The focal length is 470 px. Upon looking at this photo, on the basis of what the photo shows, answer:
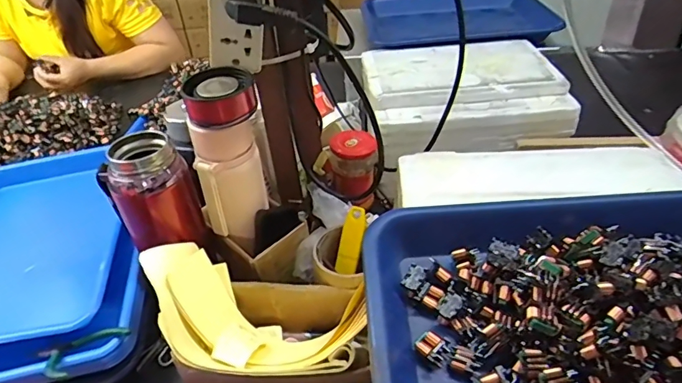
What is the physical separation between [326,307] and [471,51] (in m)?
0.46

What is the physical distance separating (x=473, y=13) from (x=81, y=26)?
3.010 ft

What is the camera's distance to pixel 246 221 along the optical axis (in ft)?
1.83

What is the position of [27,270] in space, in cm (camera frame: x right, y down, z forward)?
(-38.0, 9.6, 57.5)

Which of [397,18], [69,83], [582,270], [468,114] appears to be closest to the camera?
[582,270]

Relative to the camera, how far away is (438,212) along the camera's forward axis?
0.39m

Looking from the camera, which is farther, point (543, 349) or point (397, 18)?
point (397, 18)

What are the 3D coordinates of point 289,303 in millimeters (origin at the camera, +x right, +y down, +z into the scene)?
(-57, 124, 522)

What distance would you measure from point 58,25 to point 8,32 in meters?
0.17

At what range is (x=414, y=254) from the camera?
403 mm

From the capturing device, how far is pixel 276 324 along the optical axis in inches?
21.17

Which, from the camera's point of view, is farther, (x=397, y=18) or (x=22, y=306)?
(x=397, y=18)

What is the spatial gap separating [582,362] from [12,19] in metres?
1.40

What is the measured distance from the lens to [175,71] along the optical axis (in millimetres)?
984

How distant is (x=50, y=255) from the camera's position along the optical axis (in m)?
0.59

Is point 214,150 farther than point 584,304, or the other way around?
point 214,150

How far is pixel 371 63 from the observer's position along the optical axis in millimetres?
780

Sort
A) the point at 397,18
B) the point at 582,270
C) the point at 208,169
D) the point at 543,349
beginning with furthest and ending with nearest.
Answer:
the point at 397,18
the point at 208,169
the point at 582,270
the point at 543,349

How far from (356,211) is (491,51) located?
39.3 centimetres

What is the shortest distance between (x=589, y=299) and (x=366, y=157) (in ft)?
1.24

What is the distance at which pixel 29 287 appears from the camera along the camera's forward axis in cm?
55.5

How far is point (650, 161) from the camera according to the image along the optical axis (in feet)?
1.52

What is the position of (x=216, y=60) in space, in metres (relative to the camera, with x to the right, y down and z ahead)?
(-0.126, -0.133, 0.482)
